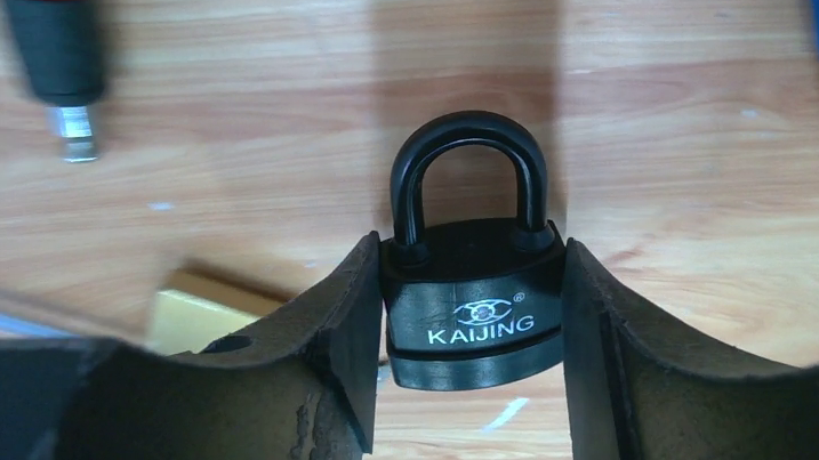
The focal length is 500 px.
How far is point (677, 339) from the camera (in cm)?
7.9
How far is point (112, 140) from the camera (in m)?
0.135
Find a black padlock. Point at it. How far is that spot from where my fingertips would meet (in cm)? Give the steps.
Where the fingertips would meet: at (477, 251), depth ≈ 14.9 cm
Black padlock: at (471, 271), depth ≈ 12.8 cm
Forward = object depth − fingertip depth = 12.8 − 14.9 = -2.1 cm
Right of the fingertips ≈ -0.1 cm
Down from the fingertips ≈ 0.3 cm
Straight-line distance = √(forward² + right² + down²) = √((-2.1)² + (-0.1)² + 0.3²) = 2.1 cm
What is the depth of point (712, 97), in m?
0.131
